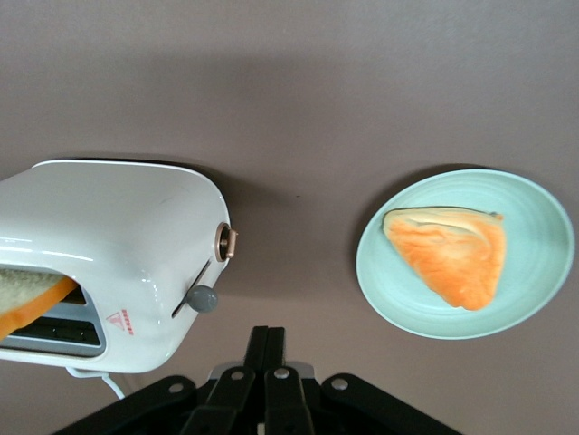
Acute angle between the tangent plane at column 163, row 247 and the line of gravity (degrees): 5°
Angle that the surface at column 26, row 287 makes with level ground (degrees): 89°
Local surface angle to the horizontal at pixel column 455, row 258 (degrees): 15°
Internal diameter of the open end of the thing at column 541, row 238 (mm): 191 millimeters
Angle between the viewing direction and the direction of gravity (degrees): 28°
